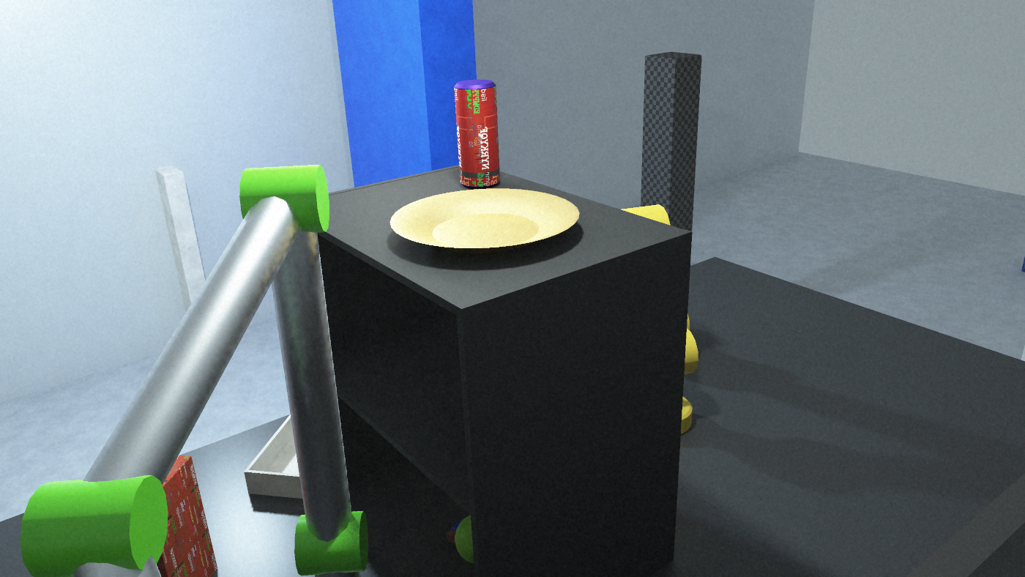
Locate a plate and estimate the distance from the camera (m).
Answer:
(485, 219), 0.916 m

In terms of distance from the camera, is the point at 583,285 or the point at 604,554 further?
the point at 604,554

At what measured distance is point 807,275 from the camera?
11.840 feet

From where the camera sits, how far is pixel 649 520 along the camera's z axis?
0.981 meters

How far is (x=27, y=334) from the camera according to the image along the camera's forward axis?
2816 mm

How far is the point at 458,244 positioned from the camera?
0.843 m

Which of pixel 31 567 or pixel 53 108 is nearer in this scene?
pixel 31 567

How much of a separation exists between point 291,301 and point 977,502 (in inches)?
38.87

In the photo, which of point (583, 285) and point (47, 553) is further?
point (583, 285)

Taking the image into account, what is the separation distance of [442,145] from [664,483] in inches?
71.55

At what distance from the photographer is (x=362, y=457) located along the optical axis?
1.204m

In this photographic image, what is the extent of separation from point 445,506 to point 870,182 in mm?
4511

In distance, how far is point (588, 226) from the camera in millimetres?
892

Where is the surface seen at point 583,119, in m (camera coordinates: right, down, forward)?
(0.377, -0.891, 4.203)

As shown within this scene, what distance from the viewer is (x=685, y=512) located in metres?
1.130

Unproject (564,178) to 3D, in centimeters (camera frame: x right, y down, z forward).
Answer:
(27.9, -58.7, 424.0)

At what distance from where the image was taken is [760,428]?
1315 mm

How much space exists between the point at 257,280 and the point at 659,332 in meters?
0.437
